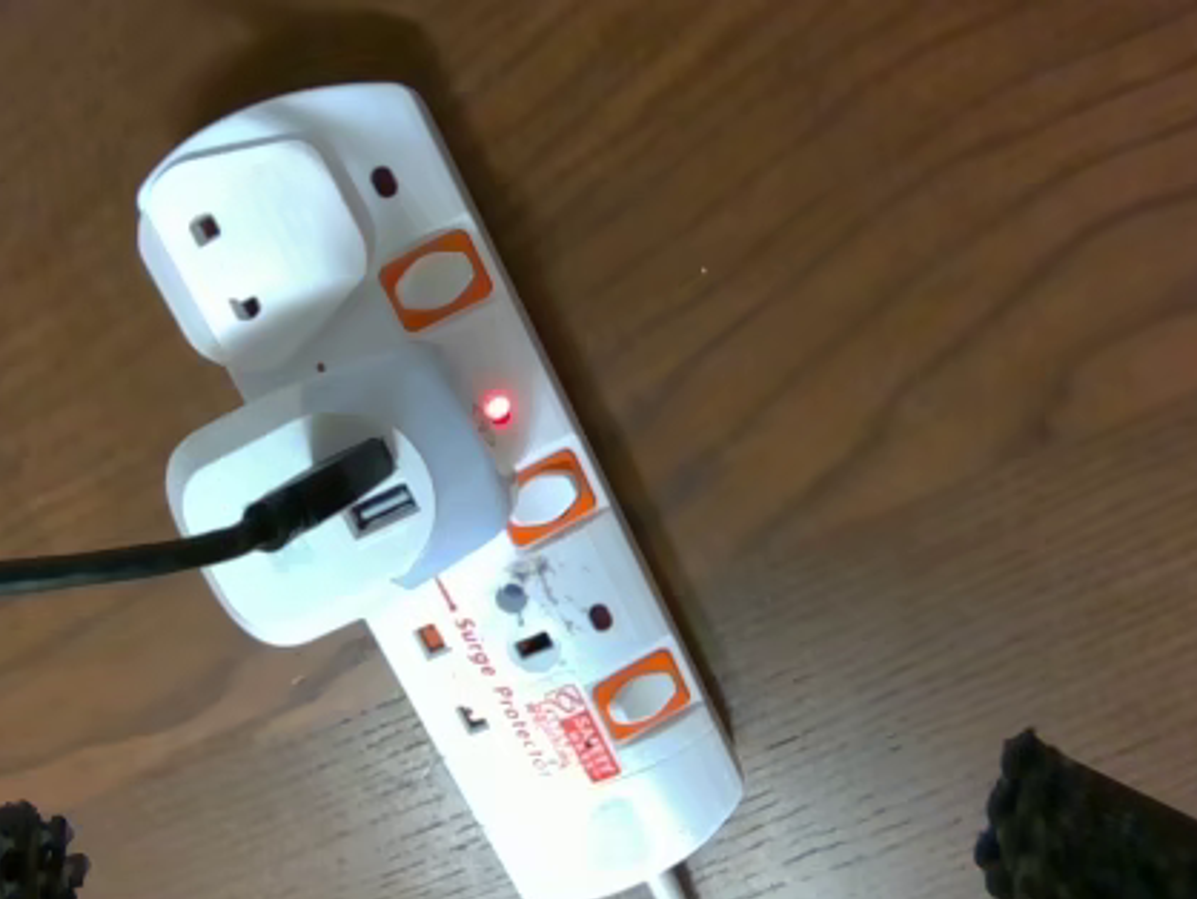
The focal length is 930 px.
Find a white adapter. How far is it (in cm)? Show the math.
Position in the image: (313, 241)
Opposite edges: (226, 608), (582, 436)
Apparent size = √((582 − 226)² + (608 − 436)²) = 395 px
Physical size ≈ 8.7 cm
Distance from the camera = focal length × physical size ÷ apparent size = 930 × 8.7 ÷ 395 = 20.5 cm
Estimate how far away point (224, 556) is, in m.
0.14
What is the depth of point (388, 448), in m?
0.18
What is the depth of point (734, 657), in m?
0.24
